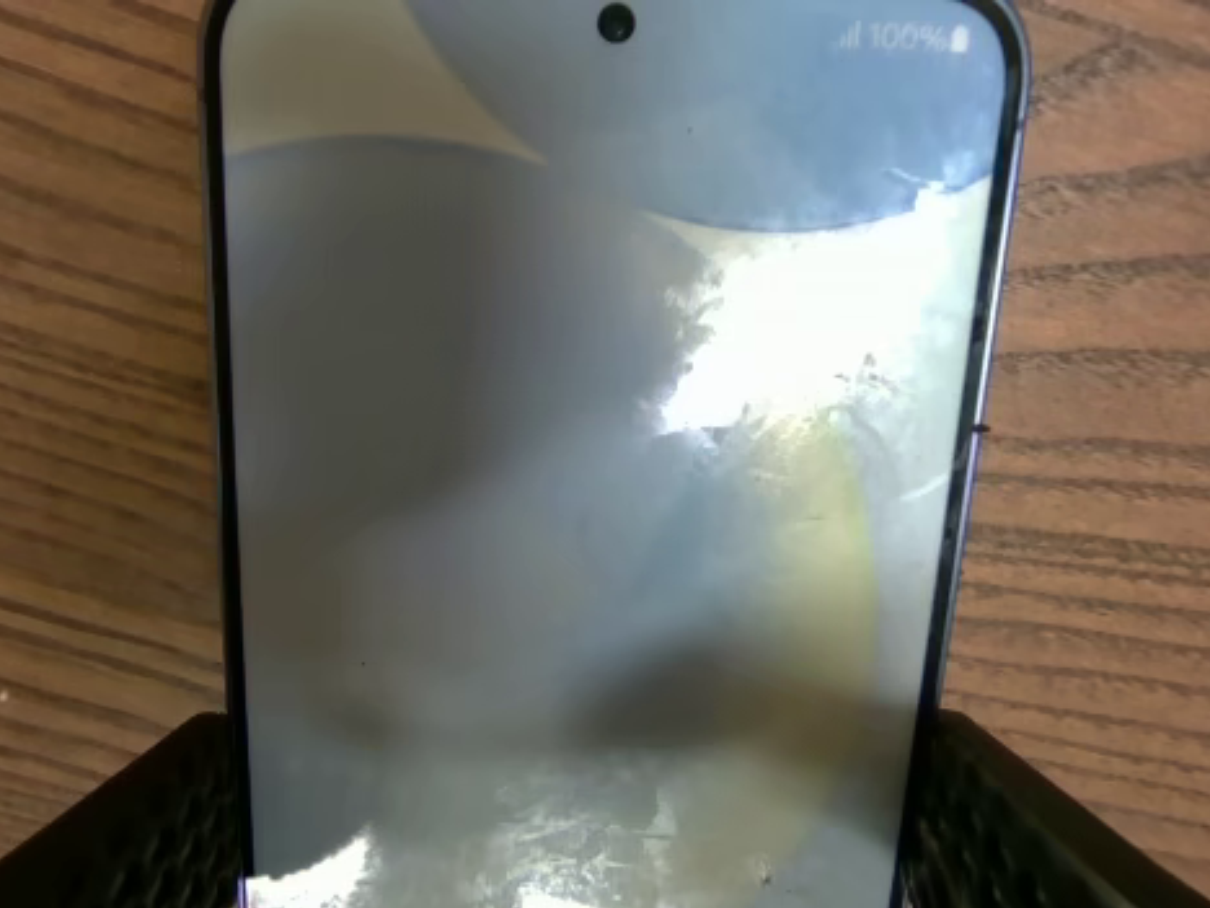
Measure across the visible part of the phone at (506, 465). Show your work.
Actual span ≈ 7.3 cm
Opposite edges: (221, 465), (973, 465)
Span in the image = 973 - 221 = 752 px
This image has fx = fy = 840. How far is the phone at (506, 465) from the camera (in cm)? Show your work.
Distance = focal length × actual span / span in the image = 840 × 7.3 / 752 = 8.2 cm
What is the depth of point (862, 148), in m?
0.07
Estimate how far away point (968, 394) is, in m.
0.08
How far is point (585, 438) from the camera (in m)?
0.08
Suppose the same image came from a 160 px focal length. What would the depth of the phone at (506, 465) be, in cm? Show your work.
Distance = focal length × actual span / span in the image = 160 × 7.3 / 752 = 1.6 cm
